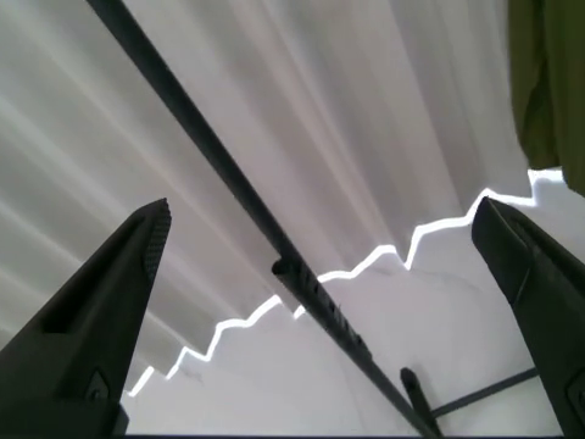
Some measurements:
- Can you tell if the spot at (x=461, y=165) is more than 2.1 feet away from the camera?
- Yep
- the spot at (x=182, y=285) further than 3 feet from cam
- Yep
- What's the depth to the spot at (x=395, y=239)?
- 4.2 feet
